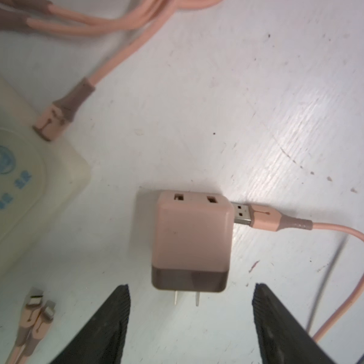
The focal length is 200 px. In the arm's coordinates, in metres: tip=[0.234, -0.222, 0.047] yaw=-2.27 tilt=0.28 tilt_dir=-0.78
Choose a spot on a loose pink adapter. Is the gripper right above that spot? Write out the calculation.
Loose pink adapter: pixel (190, 245)
Going straight down, the gripper lands at: (193, 280)
Offset right in the image ≈ -0.001 m
Offset up in the image ≈ 0.019 m
Image right, in the arm's axes = (cos(yaw), sin(yaw)) = (cos(-2.27), sin(-2.27)) = (-0.644, -0.765)
Image up, in the arm's axes = (-sin(yaw), cos(yaw)) = (0.765, -0.644)
Move = offset right · image right + offset up · image up = -0.001 · (-0.644, -0.765) + 0.019 · (0.765, -0.644) = (0.015, -0.011) m
Goal = tip + move = (0.234, -0.222) + (0.015, -0.011) = (0.249, -0.233) m
Length of the move = √(0.015² + (-0.011)²) = 0.019 m
Lined up (within 0.02 m)? 0.019 < 0.02, so yes
